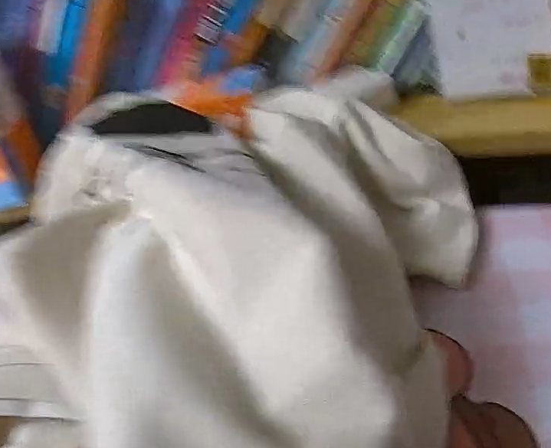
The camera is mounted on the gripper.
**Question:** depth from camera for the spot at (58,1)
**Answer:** 406 mm

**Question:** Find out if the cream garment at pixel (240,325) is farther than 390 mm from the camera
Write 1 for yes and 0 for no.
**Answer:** 0

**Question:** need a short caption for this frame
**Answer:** Blurry close-up of bunched cream fabric in front of a bookshelf.

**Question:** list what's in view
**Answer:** A crumpled cream cloth, a row of colorful books on a wooden shelf, a pink and white checked surface, and what look like fingertips at the lower right.

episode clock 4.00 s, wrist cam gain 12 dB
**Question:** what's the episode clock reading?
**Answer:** The episode clock reads 4.00 s.

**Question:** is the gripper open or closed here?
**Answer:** can't tell from this view

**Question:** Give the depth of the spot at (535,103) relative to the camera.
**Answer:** 345 mm

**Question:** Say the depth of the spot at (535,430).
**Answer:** 196 mm

